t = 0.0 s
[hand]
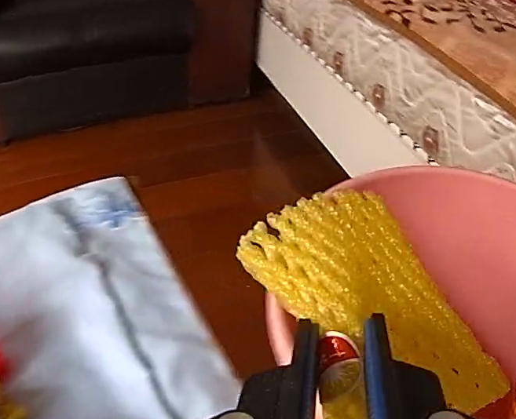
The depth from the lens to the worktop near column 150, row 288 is 10.5 inches.
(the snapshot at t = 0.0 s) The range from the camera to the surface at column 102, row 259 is 11.0 inches.
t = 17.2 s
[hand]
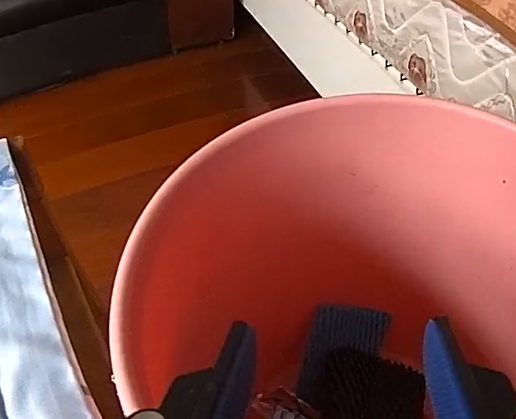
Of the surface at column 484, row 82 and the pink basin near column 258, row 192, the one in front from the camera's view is the pink basin near column 258, row 192.
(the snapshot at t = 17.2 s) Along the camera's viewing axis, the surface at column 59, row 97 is 46.2 inches out.
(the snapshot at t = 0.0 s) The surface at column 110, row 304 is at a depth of 10.0 inches.
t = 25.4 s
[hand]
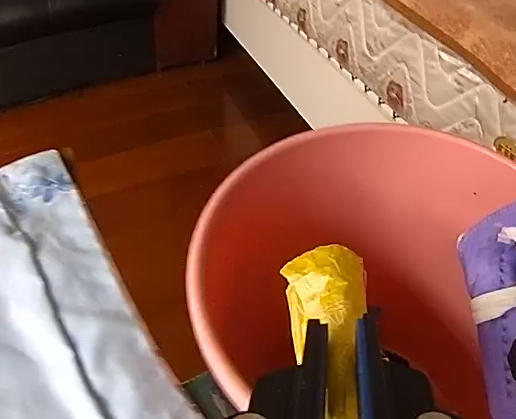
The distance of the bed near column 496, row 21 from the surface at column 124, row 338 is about 21.6 inches.
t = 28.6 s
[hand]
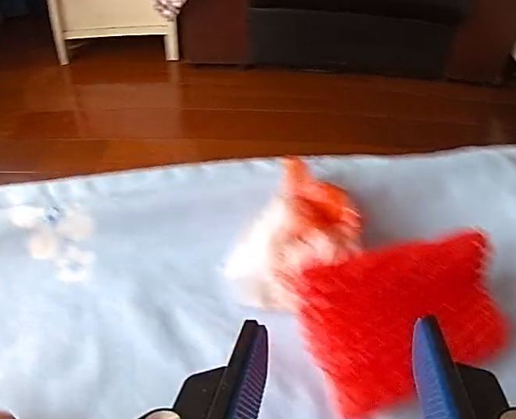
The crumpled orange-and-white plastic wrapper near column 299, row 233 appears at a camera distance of 7.9 inches.
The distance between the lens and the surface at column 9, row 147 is 44.6 inches.
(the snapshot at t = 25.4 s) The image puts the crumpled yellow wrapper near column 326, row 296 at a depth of 4.8 inches.
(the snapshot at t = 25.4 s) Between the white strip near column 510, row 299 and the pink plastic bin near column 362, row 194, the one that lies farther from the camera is the pink plastic bin.
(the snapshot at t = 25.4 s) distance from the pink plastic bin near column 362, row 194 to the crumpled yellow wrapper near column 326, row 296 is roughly 8.3 inches
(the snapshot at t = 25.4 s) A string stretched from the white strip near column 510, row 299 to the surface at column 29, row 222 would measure 10.2 inches.
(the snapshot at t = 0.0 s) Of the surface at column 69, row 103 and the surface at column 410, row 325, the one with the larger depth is the surface at column 69, row 103.
